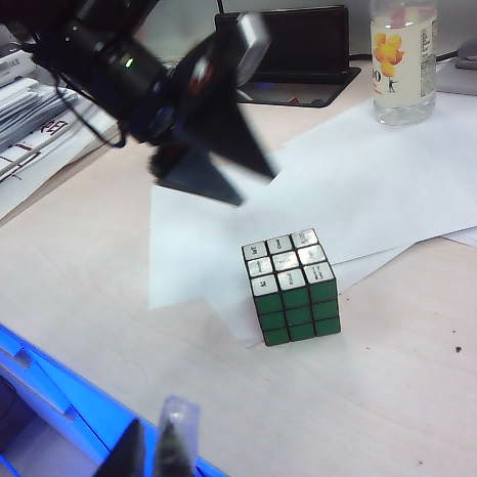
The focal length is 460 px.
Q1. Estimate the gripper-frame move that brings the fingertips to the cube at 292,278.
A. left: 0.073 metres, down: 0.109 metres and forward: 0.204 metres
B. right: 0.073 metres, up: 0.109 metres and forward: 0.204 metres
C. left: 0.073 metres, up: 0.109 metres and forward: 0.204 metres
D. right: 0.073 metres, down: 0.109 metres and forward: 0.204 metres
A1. D

